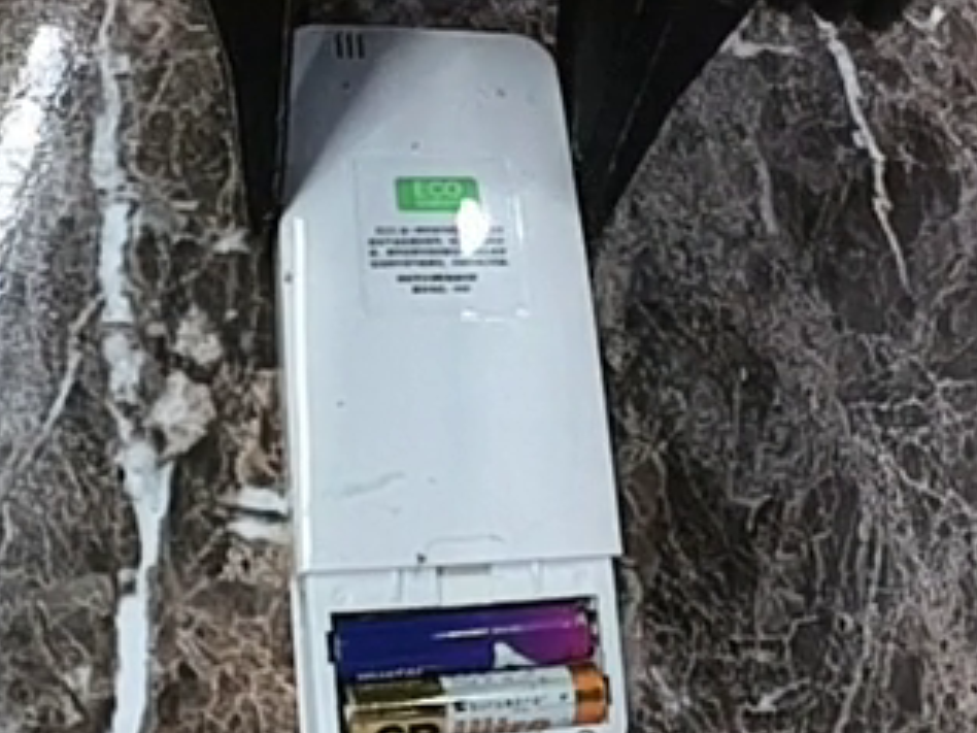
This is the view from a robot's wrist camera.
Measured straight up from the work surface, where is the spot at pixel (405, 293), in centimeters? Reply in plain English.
Its height is 1.7 cm.
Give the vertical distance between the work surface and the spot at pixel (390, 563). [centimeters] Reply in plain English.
It's 1.6 cm up.
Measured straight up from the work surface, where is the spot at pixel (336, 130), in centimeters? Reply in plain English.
It's 1.6 cm up.
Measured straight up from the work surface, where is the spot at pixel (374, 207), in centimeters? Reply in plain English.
Its height is 1.7 cm.
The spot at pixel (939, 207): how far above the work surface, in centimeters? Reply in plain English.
Its height is 0.0 cm.
